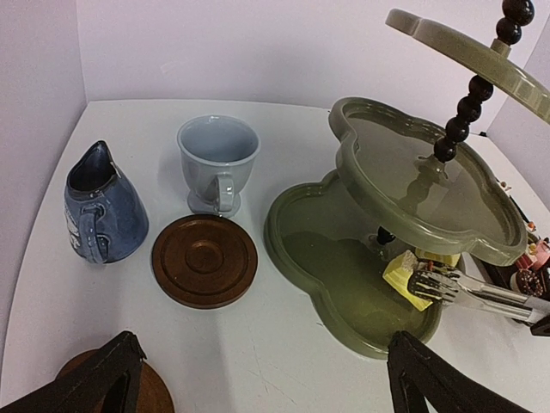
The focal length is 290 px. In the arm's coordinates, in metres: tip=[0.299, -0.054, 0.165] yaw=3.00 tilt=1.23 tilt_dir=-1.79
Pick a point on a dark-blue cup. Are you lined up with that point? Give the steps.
Dark-blue cup: pixel (107, 223)
Going straight down, the gripper lands at: (228, 398)
Offset right in the image ≈ -0.128 m
Offset up in the image ≈ 0.129 m
Image right, in the arm's axes = (cos(yaw), sin(yaw)) = (cos(3.00), sin(3.00)) = (-0.990, 0.141)
Image up, in the arm's axes = (-sin(yaw), cos(yaw)) = (-0.141, -0.990)
Move = offset right * image right + offset up * image up = -0.128 * (-0.990, 0.141) + 0.129 * (-0.141, -0.990) = (0.109, -0.146) m
Target = tip + move = (0.299, -0.054) + (0.109, -0.146) = (0.408, -0.200) m
Distance to move = sqrt(0.109^2 + (-0.146)^2) = 0.182 m
Lined up (within 0.02 m)? 0.182 >= 0.02, so no
